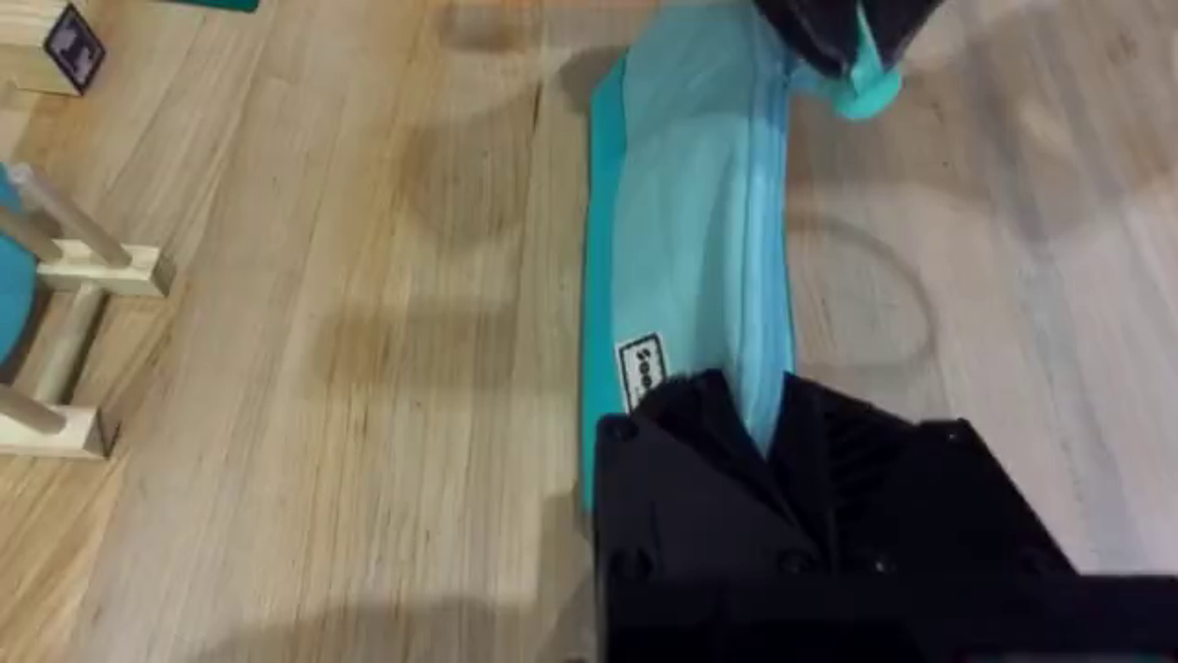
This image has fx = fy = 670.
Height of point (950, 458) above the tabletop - 0.156 m.
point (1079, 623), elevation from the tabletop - 0.181 m.
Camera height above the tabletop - 0.253 m.
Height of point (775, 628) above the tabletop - 0.177 m.
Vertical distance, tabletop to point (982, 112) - 0.000 m.
